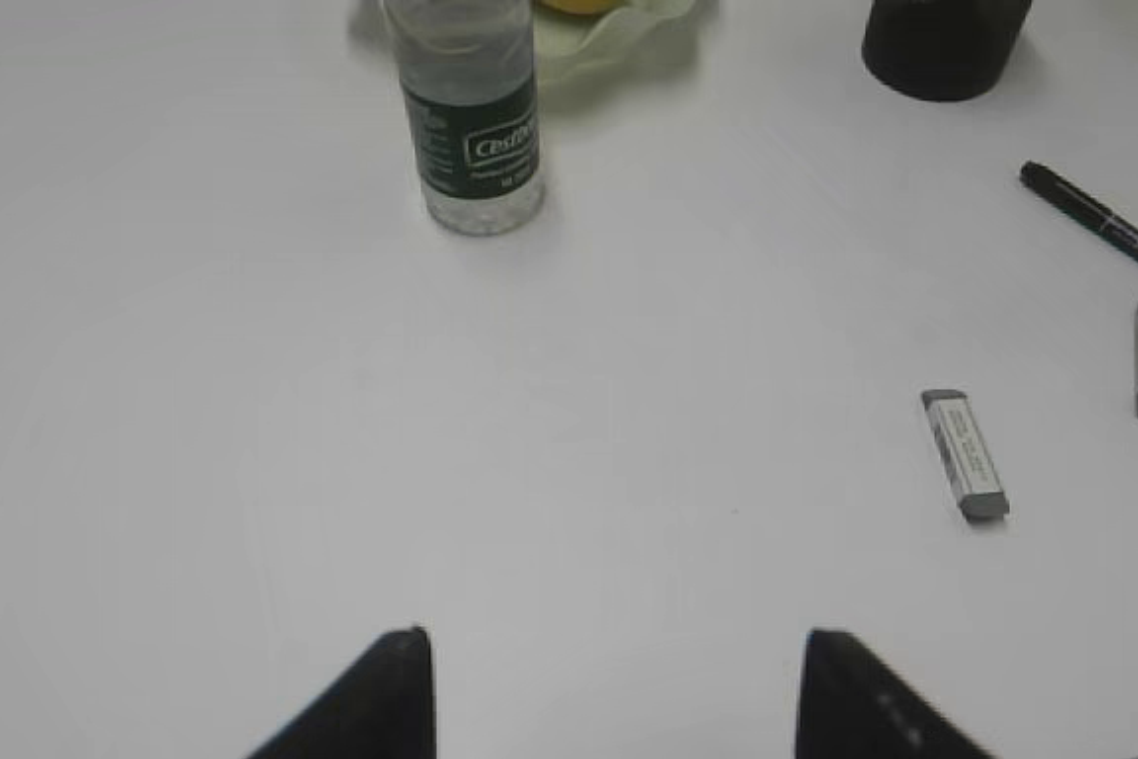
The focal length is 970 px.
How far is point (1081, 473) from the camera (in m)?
0.398
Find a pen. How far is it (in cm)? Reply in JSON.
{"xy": [1052, 186], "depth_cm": 48.0}
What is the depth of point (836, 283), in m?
0.453
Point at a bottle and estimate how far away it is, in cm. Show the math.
Location: (463, 50)
Endpoints: (409, 119), (535, 111)
Apparent size = sqrt((535 - 409)**2 + (119 - 111)**2) = 126 px
True size ~ 5.4 cm
Distance from the camera = focal length * true size / apparent size = 970 * 5.4 / 126 = 41.6 cm
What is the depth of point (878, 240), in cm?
46.8
